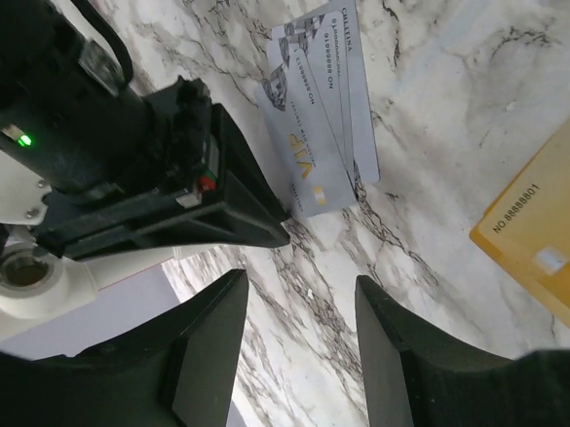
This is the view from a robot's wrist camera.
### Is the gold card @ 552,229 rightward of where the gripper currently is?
yes

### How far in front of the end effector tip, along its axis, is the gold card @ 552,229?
approx. 0.008 m

